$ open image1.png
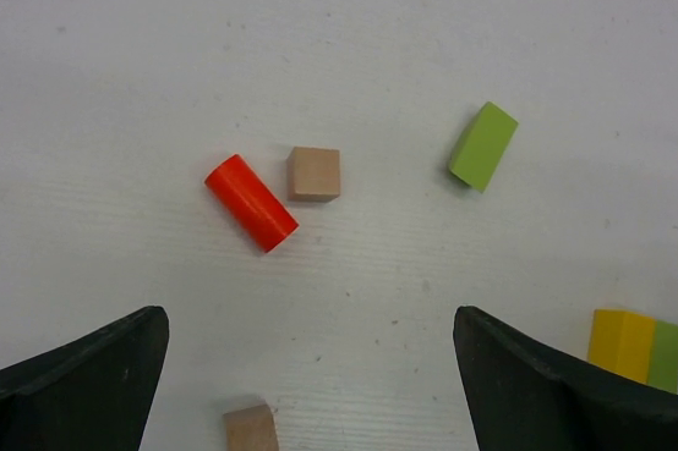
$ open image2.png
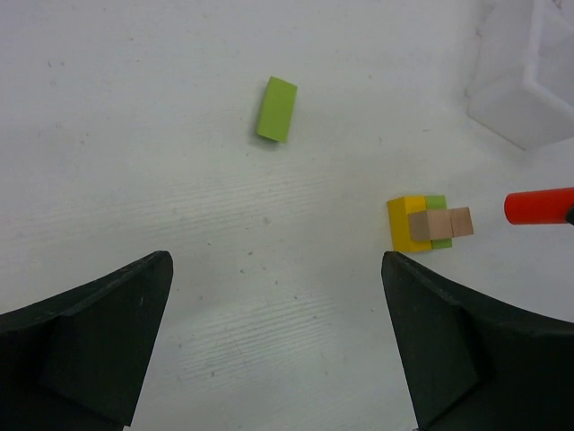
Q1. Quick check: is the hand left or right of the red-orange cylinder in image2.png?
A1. Left

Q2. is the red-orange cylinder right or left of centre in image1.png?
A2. Left

